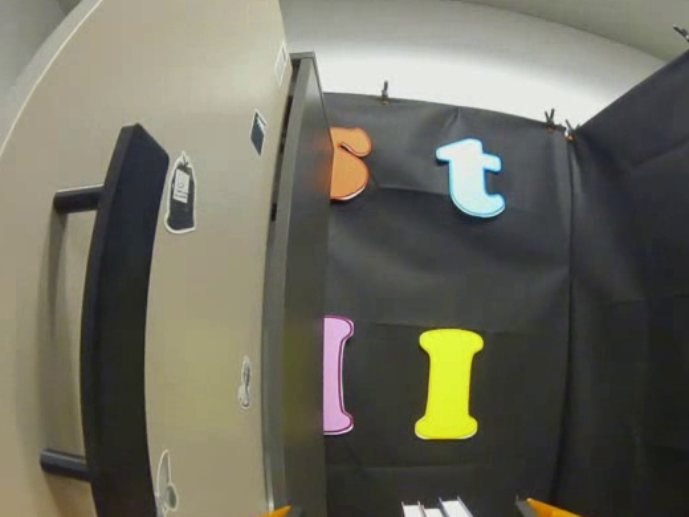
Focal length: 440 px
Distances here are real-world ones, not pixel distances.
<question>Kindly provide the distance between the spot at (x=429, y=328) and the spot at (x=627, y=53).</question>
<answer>Estimated: 1.780m.</answer>
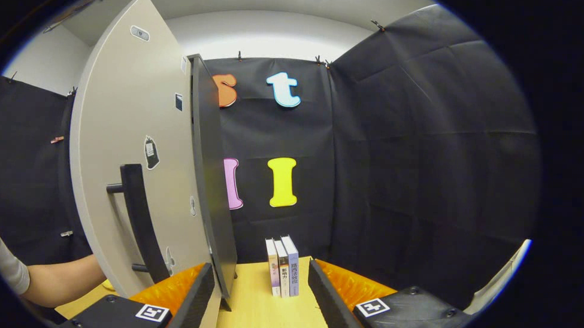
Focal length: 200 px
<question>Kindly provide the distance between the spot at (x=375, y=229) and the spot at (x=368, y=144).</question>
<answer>Estimated: 0.518m.</answer>
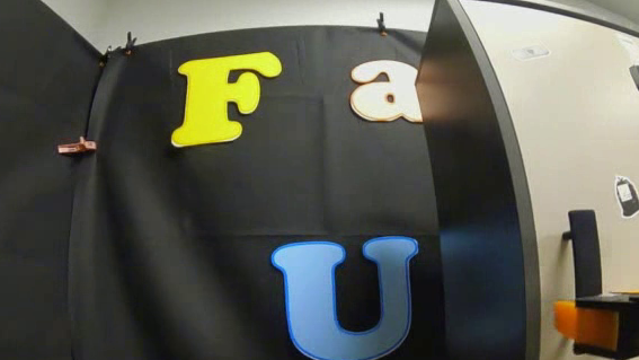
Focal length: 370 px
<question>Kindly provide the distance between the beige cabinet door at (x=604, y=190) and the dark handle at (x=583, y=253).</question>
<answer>Estimated: 0.112m.</answer>
